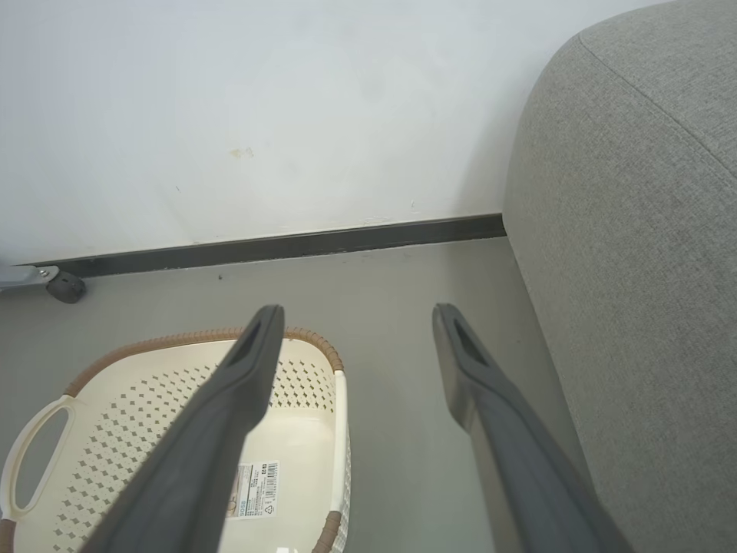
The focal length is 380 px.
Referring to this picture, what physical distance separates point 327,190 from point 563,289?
0.398m

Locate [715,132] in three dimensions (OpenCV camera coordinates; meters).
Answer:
(0.190, -0.079, 0.202)

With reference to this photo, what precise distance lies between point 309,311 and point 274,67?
34.1 cm

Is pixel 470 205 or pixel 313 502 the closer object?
pixel 313 502

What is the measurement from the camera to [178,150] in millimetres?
576

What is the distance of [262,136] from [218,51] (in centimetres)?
11.2

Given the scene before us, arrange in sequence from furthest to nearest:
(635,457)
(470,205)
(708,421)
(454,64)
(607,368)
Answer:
(470,205)
(454,64)
(607,368)
(635,457)
(708,421)

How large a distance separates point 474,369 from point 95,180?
0.728 m

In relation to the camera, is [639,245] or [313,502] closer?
[639,245]

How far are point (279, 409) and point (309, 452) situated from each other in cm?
6.9

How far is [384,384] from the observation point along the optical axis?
0.502 m

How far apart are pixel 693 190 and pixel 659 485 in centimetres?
16.1

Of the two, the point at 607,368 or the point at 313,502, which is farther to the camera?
the point at 313,502

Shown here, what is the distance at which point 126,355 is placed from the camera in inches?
16.11

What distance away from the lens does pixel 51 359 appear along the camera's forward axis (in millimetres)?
631

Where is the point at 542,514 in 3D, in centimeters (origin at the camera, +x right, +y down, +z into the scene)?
(2.8, 3.8, 5.6)

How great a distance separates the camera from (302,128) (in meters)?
0.543

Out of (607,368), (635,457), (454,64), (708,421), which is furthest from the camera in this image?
(454,64)

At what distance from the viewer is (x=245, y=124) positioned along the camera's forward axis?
543 millimetres

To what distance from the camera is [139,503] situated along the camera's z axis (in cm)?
5.8

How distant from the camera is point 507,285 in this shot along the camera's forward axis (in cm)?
58.0

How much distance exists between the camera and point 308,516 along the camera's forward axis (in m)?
0.399

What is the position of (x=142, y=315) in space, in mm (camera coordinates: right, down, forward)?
(-406, 70, 671)
